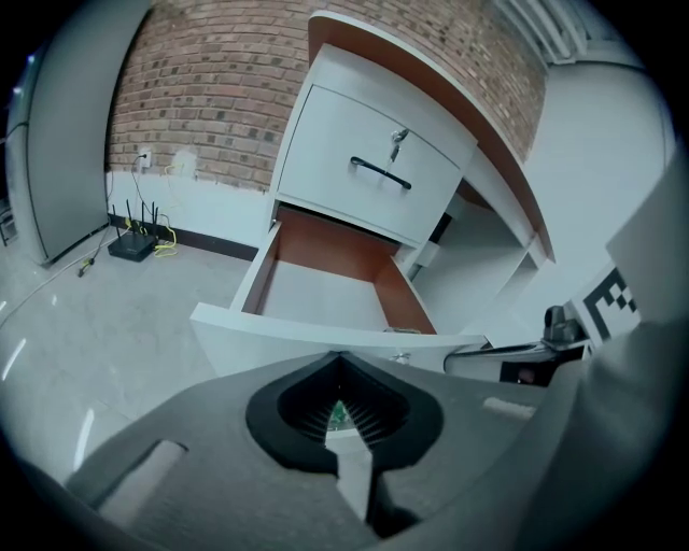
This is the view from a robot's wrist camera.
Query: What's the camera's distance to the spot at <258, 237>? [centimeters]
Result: 74.7 cm
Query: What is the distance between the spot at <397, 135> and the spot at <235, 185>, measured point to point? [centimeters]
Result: 74.9 cm
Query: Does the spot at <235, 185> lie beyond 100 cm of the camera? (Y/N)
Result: N
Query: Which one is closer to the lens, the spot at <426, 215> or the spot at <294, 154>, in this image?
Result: The spot at <294, 154>
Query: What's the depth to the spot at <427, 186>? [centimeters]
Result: 25.9 cm
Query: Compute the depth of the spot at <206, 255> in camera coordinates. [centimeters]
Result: 70.9 cm
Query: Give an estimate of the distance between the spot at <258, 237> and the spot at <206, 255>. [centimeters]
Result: 31.2 cm
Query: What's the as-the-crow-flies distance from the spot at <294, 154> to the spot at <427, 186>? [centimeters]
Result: 23.7 cm
